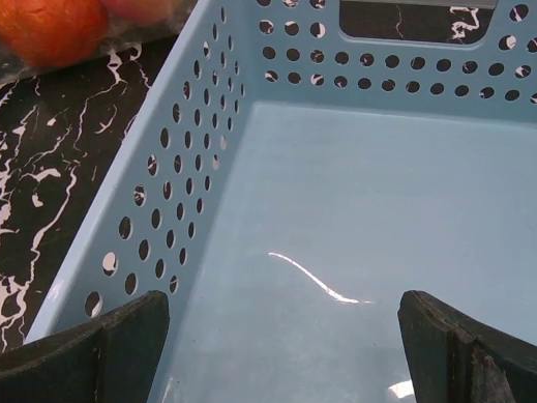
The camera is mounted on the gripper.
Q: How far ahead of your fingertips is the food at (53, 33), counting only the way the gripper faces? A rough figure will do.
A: 8 in
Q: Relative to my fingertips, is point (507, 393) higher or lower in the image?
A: lower
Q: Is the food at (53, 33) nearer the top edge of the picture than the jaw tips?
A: yes
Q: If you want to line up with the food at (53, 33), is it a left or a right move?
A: left
